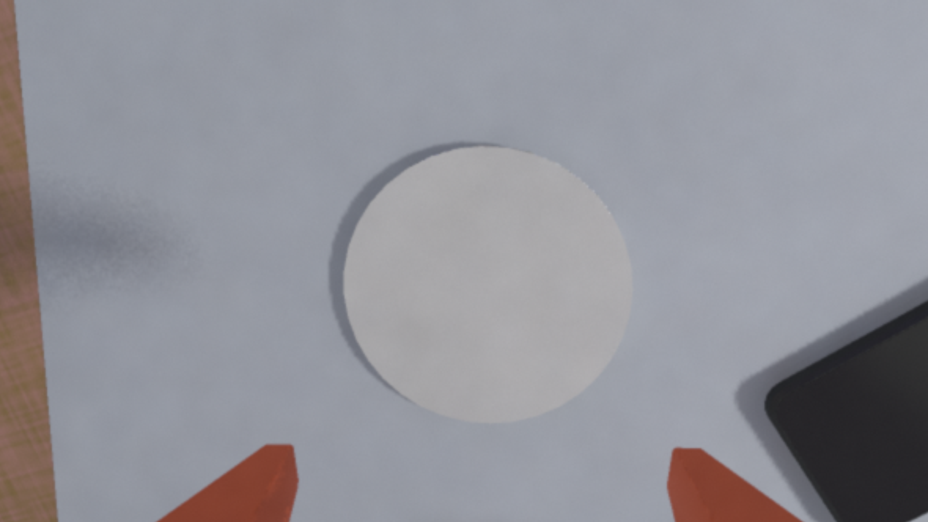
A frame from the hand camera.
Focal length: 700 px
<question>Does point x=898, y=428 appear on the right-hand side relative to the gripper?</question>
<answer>Yes.</answer>
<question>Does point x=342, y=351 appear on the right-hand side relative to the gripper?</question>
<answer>No.</answer>
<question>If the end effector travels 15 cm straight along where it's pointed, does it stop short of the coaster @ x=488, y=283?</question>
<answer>No.</answer>
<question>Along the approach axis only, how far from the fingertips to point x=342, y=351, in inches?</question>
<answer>I'd say 4.0 in.</answer>
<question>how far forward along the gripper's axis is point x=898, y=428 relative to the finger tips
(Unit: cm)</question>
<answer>Something like 7.8 cm.</answer>
